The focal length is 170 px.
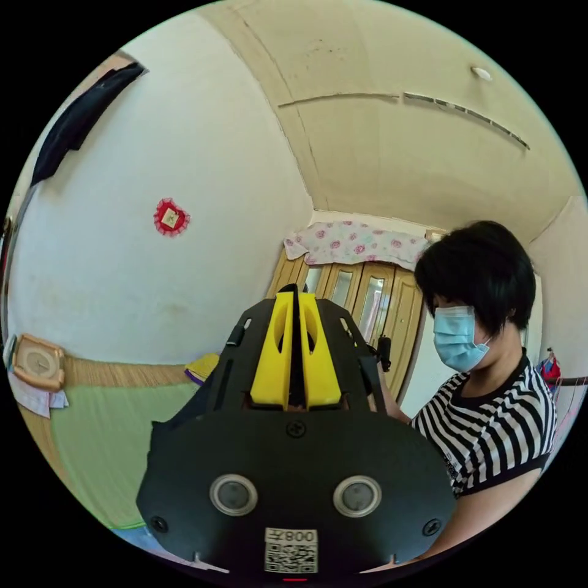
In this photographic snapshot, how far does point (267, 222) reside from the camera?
195.1 centimetres

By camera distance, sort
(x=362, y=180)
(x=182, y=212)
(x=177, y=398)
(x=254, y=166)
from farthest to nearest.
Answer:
1. (x=362, y=180)
2. (x=254, y=166)
3. (x=182, y=212)
4. (x=177, y=398)

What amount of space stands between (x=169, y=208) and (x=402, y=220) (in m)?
3.058

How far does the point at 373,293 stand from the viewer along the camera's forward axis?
178.7 cm

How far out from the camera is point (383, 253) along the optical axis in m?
1.649

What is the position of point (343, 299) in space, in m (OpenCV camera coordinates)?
(0.539, -0.009, 1.917)

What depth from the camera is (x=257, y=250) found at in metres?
1.925

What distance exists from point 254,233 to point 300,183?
1.287 metres

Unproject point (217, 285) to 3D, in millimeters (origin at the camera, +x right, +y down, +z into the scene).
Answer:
(-743, -142, 1541)

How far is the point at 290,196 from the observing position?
7.206 ft

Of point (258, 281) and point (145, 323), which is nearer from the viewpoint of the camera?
point (145, 323)

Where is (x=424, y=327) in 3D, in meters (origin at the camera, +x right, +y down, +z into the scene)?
(1.305, 0.284, 1.456)

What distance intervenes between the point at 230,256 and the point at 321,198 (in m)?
1.959

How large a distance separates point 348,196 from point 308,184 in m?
0.668

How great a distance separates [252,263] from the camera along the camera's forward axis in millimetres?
1902

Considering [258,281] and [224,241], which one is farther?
[258,281]

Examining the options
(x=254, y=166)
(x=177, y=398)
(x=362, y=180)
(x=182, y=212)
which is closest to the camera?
(x=177, y=398)

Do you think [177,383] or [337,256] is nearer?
[177,383]

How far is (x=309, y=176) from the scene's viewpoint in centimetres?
222.6

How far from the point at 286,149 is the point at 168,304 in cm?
232.2

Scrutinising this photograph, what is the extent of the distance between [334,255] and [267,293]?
98.2 cm

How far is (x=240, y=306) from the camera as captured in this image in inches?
74.75

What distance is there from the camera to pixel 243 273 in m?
1.822
